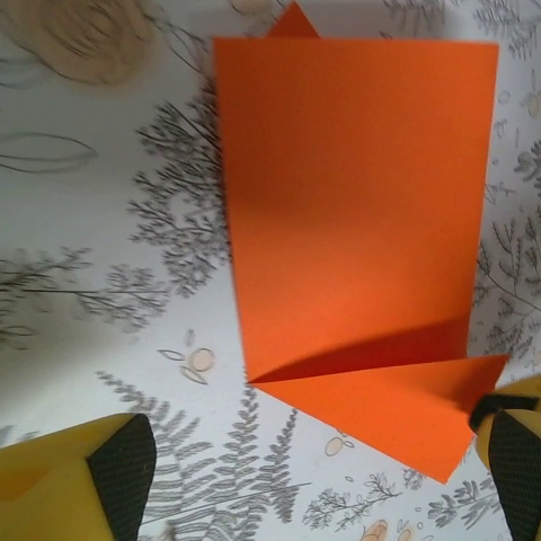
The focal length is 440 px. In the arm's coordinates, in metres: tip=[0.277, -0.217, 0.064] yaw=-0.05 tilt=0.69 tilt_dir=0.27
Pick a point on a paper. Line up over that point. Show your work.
Paper: pixel (354, 203)
Where the gripper would land: (216, 354)
Error right in the image ~ 0.047 m
Error up in the image ~ 0.042 m
Image right, in the arm's axes = (cos(yaw), sin(yaw)) = (cos(-0.05), sin(-0.05)) = (0.999, -0.050)
Image up, in the arm's axes = (-sin(yaw), cos(yaw)) = (0.050, 0.999)
Move = error right * image right + error up * image up = 0.047 * (0.999, -0.050) + 0.042 * (0.050, 0.999) = (0.049, 0.040) m
Target = tip + move = (0.277, -0.217) + (0.049, 0.040) = (0.326, -0.177) m
Length of the move = sqrt(0.049**2 + 0.040**2) = 0.063 m
Lined up before the move (within 0.02 m)? 0.063 >= 0.02, so no
